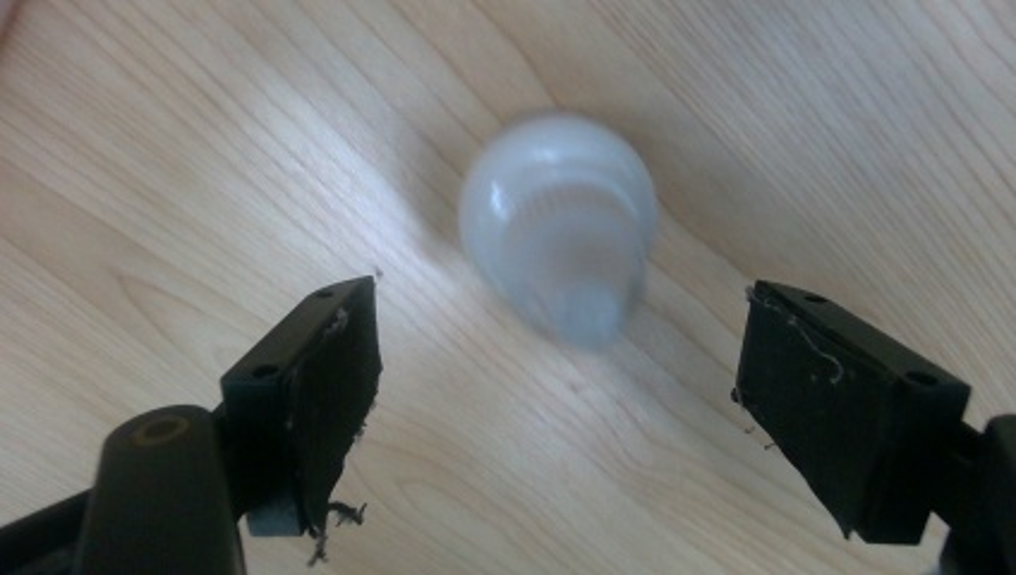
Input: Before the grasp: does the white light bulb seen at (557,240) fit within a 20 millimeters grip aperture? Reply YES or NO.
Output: NO
